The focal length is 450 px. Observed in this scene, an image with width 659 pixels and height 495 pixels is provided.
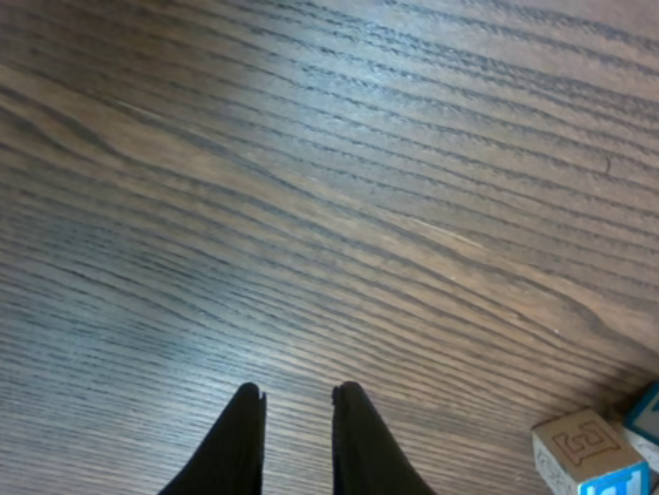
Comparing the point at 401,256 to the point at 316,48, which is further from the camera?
the point at 401,256

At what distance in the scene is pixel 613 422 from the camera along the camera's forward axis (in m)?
0.219

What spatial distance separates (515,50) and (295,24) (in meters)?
0.069

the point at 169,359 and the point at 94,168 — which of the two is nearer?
the point at 94,168

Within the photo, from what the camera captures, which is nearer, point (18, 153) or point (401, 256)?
point (18, 153)

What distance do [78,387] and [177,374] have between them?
0.036 m

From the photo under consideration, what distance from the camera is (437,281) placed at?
0.552 feet

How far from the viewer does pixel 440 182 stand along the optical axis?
0.153 m

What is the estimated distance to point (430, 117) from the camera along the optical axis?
0.472ft

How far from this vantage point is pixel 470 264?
16.9cm

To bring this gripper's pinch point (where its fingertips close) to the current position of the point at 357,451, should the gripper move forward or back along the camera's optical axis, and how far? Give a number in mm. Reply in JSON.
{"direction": "back", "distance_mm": 29}

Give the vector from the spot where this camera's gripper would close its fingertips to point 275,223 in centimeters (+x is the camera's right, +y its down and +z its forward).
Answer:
(-0.9, -4.2, 5.2)

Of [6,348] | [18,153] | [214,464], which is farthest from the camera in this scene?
[6,348]

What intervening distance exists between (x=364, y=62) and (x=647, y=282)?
0.483ft

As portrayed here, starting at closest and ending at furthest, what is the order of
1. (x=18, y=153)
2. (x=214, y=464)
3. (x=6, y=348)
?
(x=214, y=464), (x=18, y=153), (x=6, y=348)

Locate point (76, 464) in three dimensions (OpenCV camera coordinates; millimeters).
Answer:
(-101, 86, 168)

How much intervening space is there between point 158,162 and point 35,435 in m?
0.117

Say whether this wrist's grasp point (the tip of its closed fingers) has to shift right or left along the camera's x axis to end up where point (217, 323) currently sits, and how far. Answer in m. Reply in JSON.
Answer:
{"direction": "left", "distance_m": 0.031}

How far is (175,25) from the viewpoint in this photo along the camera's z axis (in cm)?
11.9

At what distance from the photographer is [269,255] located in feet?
0.494

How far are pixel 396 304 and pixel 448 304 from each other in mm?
21

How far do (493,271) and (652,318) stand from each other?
0.268 feet

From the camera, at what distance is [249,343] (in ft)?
0.532

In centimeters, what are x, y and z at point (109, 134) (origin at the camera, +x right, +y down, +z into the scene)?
(-6.5, -3.3, 12.6)

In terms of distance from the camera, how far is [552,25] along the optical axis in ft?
0.463

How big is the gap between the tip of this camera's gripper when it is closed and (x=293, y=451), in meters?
0.107

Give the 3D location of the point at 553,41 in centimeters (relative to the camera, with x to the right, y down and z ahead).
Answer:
(6.9, -6.4, 14.3)
